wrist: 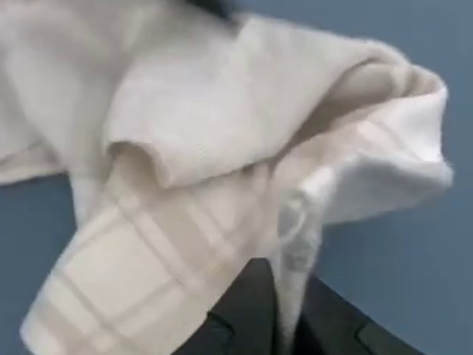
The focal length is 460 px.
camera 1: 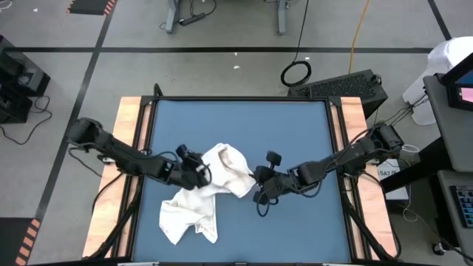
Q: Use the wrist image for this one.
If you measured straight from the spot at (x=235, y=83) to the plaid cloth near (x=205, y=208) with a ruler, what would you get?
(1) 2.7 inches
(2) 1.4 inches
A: (1) 2.7 inches
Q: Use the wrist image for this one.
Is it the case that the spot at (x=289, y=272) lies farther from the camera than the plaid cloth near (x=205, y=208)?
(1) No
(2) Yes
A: (1) No
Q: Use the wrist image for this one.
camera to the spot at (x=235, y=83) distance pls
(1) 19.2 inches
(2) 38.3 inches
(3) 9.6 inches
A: (3) 9.6 inches
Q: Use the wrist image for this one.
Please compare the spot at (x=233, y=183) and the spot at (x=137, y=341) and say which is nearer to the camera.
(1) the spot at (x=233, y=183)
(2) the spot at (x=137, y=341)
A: (2) the spot at (x=137, y=341)
